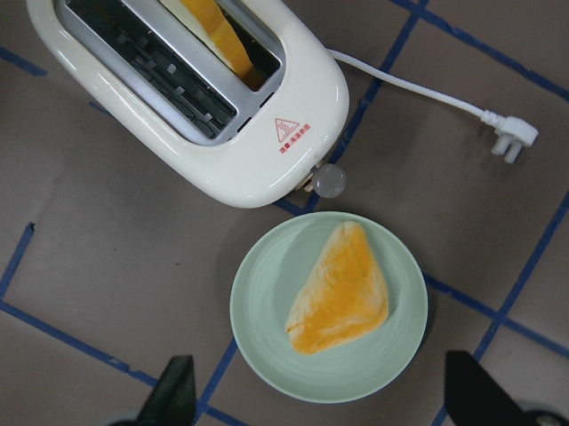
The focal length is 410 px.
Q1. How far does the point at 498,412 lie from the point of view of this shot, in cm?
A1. 11.1

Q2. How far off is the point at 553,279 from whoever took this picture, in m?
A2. 0.444

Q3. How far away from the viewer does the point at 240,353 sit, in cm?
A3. 45.6

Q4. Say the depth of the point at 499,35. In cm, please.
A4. 41.4

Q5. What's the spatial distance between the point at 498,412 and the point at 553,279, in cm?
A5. 40.5

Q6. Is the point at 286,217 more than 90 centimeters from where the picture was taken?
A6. Nope.

